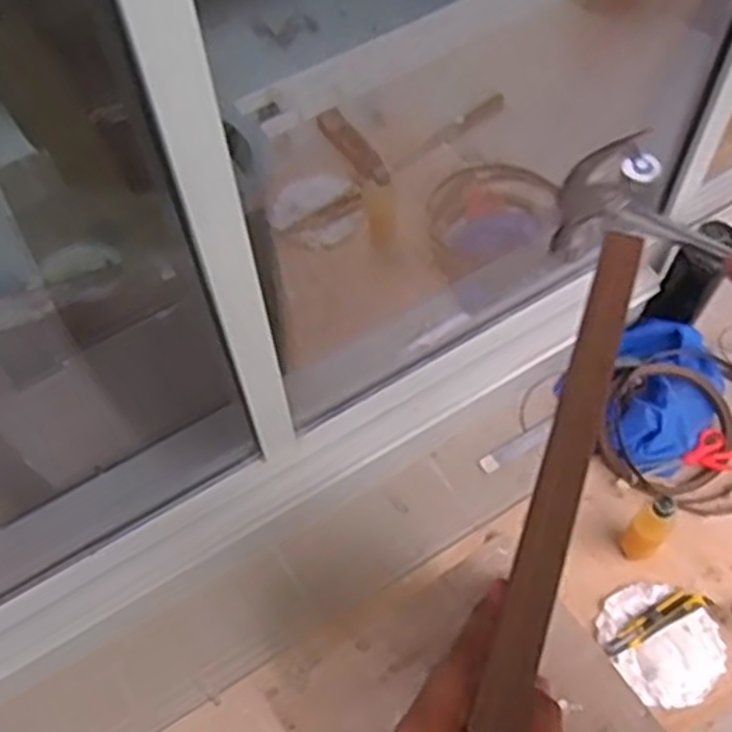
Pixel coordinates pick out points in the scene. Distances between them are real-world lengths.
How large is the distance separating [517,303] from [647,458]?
36.7cm

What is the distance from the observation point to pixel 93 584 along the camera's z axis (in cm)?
121.4

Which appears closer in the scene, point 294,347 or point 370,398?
point 370,398

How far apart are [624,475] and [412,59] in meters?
0.924

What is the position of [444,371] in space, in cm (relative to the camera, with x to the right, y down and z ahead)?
(11.2, 0.8, 124.7)

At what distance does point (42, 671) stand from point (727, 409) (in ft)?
3.648

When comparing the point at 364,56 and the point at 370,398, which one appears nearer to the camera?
the point at 370,398

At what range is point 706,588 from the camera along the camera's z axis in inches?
50.98

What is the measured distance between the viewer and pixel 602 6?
6.104 ft

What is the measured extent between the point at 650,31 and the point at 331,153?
725 mm

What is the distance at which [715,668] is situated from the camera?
1.244 m

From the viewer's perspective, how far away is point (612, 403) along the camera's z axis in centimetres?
142.2

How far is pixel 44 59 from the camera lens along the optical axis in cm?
187.6

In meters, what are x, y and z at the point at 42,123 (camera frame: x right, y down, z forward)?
(-0.644, -0.482, 1.729)

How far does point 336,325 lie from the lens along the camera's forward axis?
60.93 inches

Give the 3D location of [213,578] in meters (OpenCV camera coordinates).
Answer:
(-0.224, 0.312, 1.261)

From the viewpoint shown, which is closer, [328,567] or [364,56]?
[328,567]

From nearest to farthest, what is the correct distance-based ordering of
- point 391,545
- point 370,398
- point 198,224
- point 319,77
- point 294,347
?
point 198,224, point 370,398, point 391,545, point 294,347, point 319,77

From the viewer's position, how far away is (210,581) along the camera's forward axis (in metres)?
1.260

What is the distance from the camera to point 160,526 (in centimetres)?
123.1

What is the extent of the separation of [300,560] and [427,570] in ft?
0.679

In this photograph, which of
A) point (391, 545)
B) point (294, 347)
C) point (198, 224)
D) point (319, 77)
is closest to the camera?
point (198, 224)

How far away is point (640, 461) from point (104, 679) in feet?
2.858
